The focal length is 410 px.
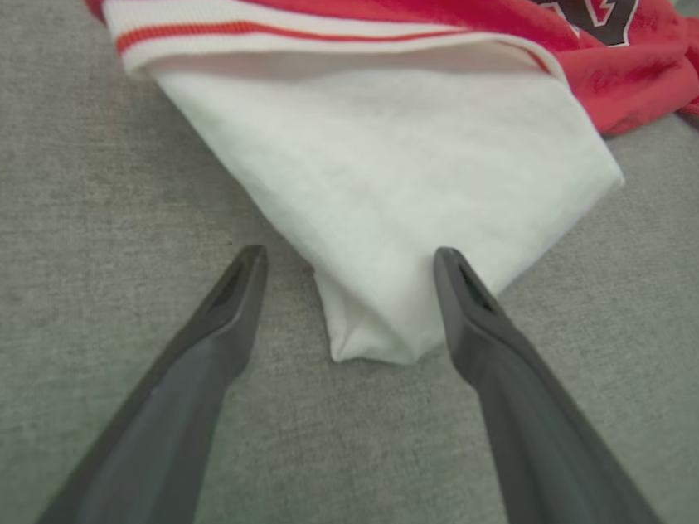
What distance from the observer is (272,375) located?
101mm

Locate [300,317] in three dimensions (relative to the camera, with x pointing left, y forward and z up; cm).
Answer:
(1.3, 10.8, -1.4)

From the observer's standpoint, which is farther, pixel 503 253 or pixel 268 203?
pixel 503 253

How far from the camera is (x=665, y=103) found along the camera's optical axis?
227 millimetres

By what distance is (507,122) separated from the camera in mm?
121

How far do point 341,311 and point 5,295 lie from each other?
0.076 meters

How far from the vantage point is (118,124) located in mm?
109

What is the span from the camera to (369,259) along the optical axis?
9.9 cm

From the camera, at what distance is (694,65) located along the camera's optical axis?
0.854 ft

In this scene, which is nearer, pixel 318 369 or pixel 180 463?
pixel 180 463

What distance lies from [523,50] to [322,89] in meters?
0.070

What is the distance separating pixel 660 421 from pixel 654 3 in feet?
0.820

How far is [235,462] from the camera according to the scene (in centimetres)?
9.2

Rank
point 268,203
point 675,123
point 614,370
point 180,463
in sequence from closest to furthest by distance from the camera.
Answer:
point 180,463 < point 268,203 < point 614,370 < point 675,123

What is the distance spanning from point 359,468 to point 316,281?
1.85 inches

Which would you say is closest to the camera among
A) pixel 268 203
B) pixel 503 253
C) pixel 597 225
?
pixel 268 203

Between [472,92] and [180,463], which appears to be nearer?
[180,463]

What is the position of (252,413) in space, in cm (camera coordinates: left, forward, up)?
(2.3, 9.6, -3.5)

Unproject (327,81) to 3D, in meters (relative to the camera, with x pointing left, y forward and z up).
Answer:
(0.005, 0.102, 0.047)

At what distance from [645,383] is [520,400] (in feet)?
0.382

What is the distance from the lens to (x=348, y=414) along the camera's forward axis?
0.342 feet

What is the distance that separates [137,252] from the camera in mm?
98

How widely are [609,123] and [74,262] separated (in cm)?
22.7
